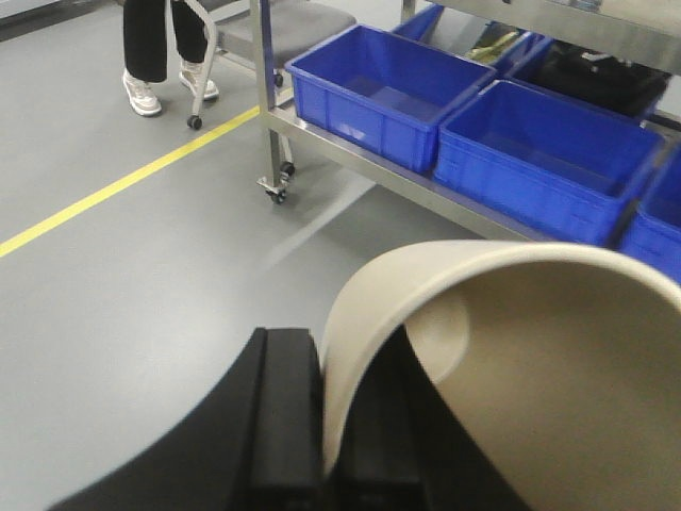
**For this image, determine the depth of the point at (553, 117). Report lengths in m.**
1.35 m

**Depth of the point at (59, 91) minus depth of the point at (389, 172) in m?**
1.00 m

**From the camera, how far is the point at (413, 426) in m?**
0.08 m

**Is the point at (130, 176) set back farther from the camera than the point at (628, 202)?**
yes

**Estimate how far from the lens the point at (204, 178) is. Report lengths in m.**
1.93 m

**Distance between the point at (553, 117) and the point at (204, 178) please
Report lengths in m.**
1.18 m

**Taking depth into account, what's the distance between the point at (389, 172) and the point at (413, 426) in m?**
1.29 m

